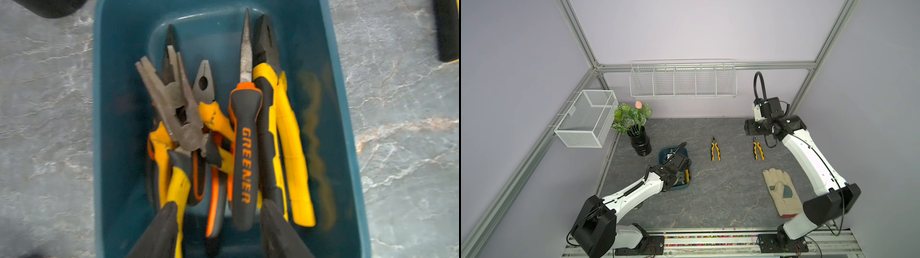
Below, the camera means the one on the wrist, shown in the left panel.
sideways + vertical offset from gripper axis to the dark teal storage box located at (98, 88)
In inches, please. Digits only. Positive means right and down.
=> [-3.2, -1.6]
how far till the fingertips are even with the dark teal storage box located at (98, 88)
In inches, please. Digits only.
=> 2.2
